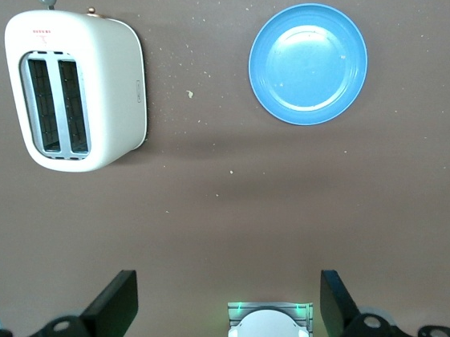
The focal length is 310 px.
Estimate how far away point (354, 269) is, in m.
0.667
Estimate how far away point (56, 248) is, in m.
0.694
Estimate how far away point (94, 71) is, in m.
0.413
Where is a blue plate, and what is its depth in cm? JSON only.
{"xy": [308, 61], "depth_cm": 53.5}
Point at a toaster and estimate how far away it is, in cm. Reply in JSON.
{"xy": [76, 63], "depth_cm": 40.9}
